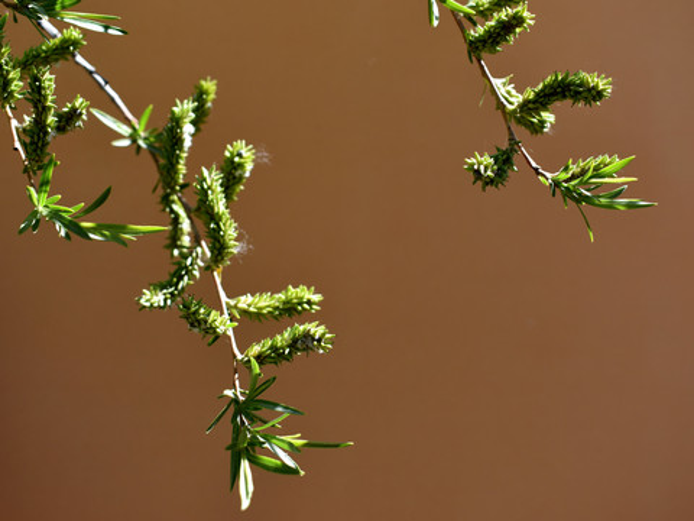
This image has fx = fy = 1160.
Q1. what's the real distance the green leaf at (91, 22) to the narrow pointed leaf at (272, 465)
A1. Roughly 16.5 cm.

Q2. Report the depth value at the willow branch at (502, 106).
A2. Roughly 38.5 cm.

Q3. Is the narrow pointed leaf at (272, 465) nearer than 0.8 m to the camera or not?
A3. Yes.

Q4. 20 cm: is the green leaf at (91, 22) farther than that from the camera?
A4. Yes.

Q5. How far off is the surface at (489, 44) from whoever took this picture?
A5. Roughly 37.5 cm.

